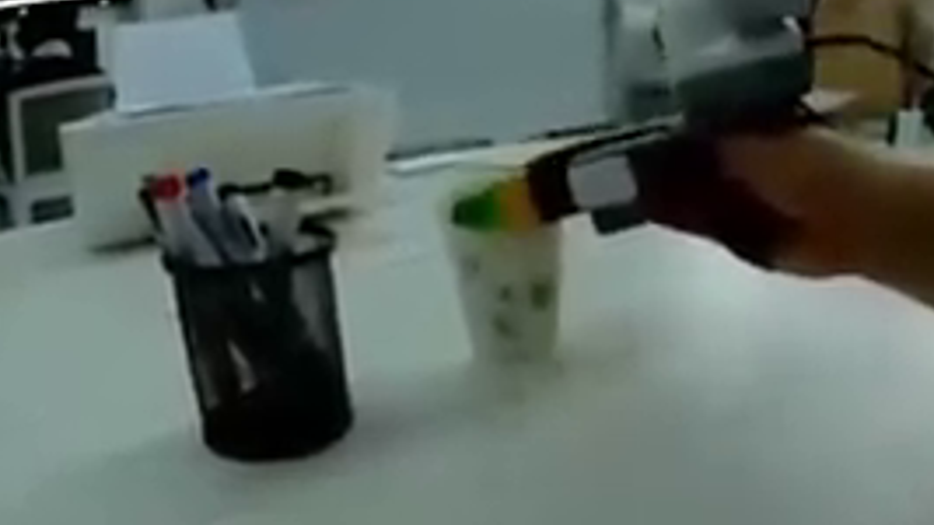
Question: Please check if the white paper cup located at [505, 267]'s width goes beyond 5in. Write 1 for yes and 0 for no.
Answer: 0

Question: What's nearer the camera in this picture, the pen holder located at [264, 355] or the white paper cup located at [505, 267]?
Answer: Going with the pen holder.

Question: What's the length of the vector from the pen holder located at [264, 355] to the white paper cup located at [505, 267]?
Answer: About 13.7cm apart.

